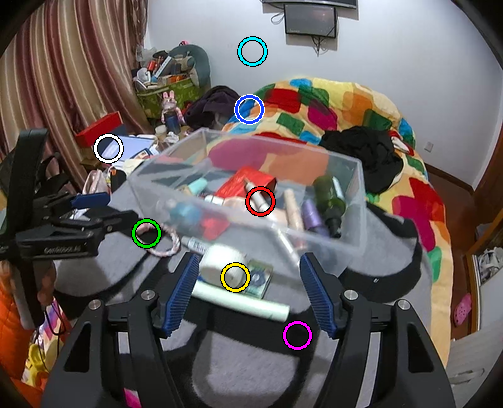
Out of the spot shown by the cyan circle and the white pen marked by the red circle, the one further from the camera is the spot shown by the cyan circle.
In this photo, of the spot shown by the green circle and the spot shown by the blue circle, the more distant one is the spot shown by the blue circle.
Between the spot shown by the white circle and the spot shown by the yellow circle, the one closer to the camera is the spot shown by the yellow circle.
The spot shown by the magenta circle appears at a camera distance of 0.141 metres.
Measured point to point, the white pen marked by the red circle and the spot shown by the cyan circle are 1.702 metres apart.
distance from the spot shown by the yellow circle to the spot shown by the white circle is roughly 0.966 metres
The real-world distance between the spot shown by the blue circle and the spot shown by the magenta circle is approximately 0.794 metres.
